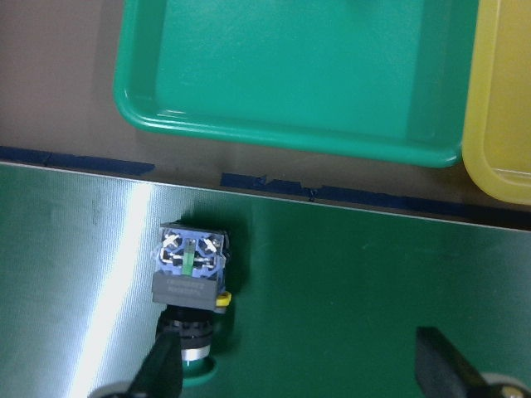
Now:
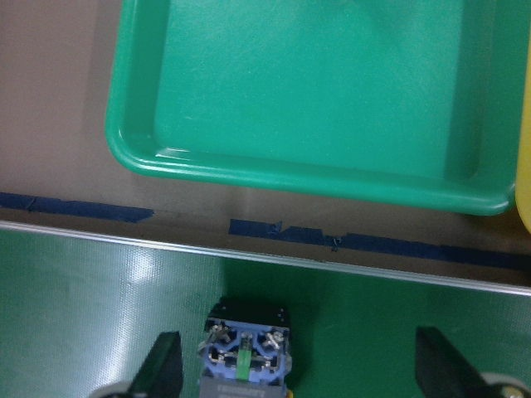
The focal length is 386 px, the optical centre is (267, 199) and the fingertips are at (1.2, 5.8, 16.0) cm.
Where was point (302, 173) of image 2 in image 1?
[283, 131]
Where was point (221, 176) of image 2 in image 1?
[214, 132]
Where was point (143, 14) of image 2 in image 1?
out of view
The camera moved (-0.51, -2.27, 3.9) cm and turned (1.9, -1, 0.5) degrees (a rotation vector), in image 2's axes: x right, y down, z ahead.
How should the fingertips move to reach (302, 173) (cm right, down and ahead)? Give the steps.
In image 1: (283, 131)
Lens distortion: small
Without the rotation = (283, 131) rotated by (-1.9, 1, -0.5) degrees = (289, 144)
Disparity in y = 144 - 173 = -29 px
Pixels from centre = 144 - 199 = -55 px
Depth = (focal length * move down - pixels from centre * move ahead) / disparity = (386 * (-2.27) - (-55) * 3.9) / (-29) = (-876.22 - (-214.5)) / (-29) = -661.72 / (-29) = 22.8 cm
Right of the camera = (x - centre x) * depth / focal length = (302 - 267) * 22.8 / 386 = 2.1 cm
Down from the camera = (y - centre y) * depth / focal length = (173 - 199) * 22.8 / 386 = -1.5 cm
From the fingertips = (right, down, depth) - fingertips = (2.1, -1.5, 22.8) - (1.2, 5.8, 16.0) = (0.9, -7.3, 6.8) cm
Between the fingers? no
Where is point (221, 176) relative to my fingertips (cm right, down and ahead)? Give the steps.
In image 1: (214, 132)
Lens distortion: small
Without the rotation = (214, 132) rotated by (-1.9, 1, -0.5) degrees = (221, 146)
Disparity in y = 146 - 176 = -30 px
Pixels from centre = 146 - 199 = -53 px
Depth = (focal length * move down - pixels from centre * move ahead) / disparity = (386 * (-2.27) - (-53) * 3.9) / (-30) = (-876.22 - (-206.7)) / (-30) = -669.52 / (-30) = 22.3 cm
Right of the camera = (x - centre x) * depth / focal length = (221 - 267) * 22.3 / 386 = -2.7 cm
Down from the camera = (y - centre y) * depth / focal length = (176 - 199) * 22.3 / 386 = -1.3 cm
From the fingertips = (right, down, depth) - fingertips = (-2.7, -1.3, 22.3) - (1.2, 5.8, 16.0) = (-3.9, -7.1, 6.3) cm
Between the fingers? no
